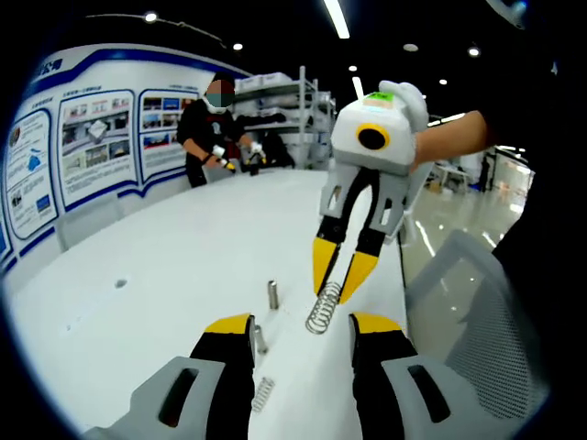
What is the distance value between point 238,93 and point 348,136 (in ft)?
9.454

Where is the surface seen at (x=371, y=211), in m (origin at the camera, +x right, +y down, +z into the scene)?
(0.066, -0.013, 0.168)

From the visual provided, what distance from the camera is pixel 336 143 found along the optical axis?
0.532ft

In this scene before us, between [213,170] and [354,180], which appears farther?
[213,170]

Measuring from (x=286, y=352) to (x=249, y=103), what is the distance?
3778 mm

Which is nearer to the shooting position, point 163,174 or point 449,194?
point 163,174

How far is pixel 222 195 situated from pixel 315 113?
7.707ft

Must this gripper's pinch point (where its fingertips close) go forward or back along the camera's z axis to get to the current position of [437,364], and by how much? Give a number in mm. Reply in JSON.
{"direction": "back", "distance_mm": 71}

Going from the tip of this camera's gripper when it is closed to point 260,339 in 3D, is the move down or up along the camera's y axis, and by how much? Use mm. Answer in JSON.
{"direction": "down", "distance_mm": 89}

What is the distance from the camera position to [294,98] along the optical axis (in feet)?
9.208

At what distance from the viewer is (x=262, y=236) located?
0.560 m

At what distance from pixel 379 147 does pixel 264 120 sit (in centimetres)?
245.2

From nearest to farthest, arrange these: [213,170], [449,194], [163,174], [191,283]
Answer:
[191,283] < [213,170] < [163,174] < [449,194]

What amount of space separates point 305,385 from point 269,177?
1.378m

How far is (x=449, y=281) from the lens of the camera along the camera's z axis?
0.796ft

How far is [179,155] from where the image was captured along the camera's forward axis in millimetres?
2055

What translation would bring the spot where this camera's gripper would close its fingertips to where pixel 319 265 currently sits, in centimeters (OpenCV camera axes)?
(1.4, -2.4, 4.7)

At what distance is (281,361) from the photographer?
0.219m

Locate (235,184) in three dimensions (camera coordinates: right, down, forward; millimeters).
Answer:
(-419, -266, 1215)

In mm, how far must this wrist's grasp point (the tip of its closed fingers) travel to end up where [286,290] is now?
253

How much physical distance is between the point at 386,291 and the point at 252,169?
4.562 ft

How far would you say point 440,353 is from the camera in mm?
184

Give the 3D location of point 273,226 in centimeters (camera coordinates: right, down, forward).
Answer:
(-8.0, 0.6, 61.6)

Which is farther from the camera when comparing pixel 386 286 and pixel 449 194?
pixel 449 194

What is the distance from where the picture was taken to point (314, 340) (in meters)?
0.254

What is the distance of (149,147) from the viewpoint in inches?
63.43

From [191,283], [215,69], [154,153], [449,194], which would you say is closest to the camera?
[191,283]
